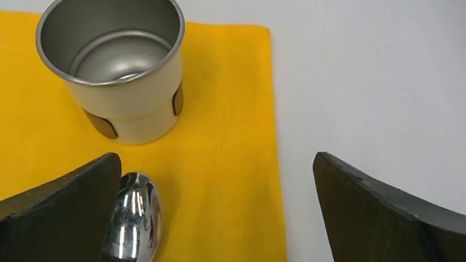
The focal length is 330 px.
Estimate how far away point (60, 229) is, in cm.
9.4
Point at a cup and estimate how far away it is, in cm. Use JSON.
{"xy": [110, 36], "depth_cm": 21.6}
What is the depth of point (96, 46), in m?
0.213
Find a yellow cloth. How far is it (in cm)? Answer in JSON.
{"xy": [220, 261], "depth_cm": 19.1}
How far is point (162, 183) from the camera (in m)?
0.214
